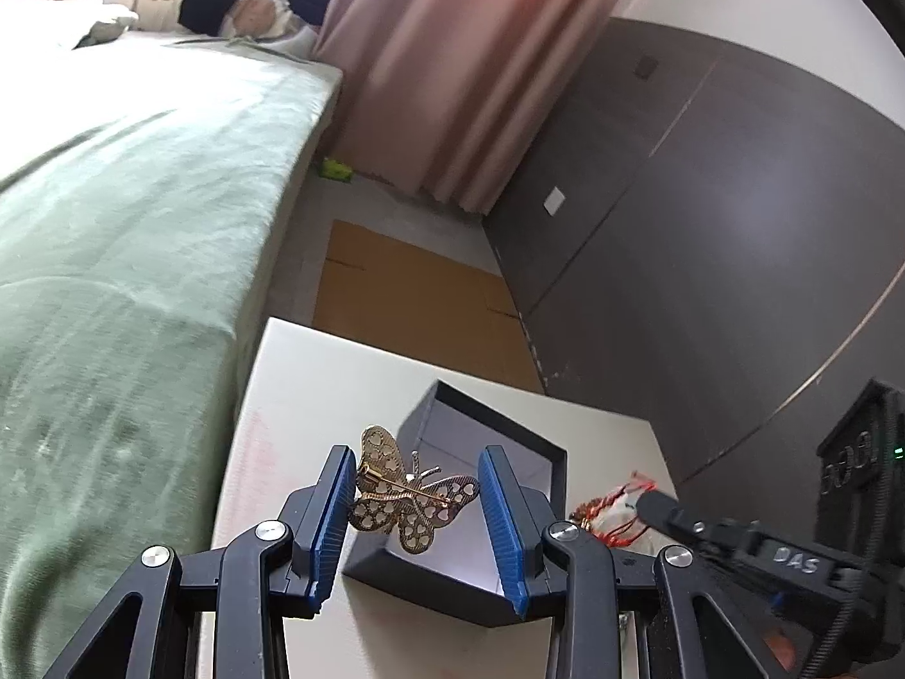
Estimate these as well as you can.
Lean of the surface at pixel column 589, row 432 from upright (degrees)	90°
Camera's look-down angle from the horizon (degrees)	37°
